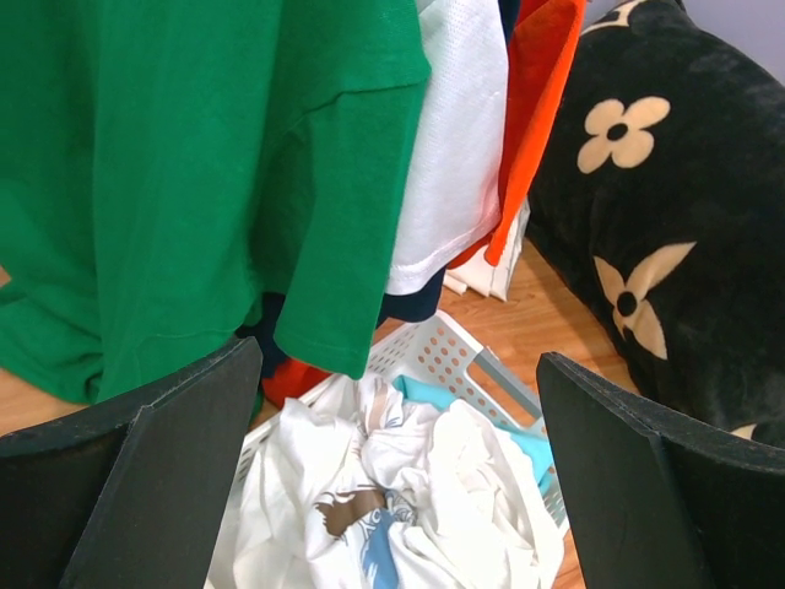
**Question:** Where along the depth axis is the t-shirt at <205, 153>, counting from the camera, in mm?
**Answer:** 219 mm.

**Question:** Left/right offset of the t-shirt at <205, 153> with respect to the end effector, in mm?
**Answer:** Left: 91 mm.

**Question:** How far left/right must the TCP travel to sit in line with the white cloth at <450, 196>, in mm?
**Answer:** Right: 23 mm.

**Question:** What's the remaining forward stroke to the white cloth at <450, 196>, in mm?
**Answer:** 106 mm.

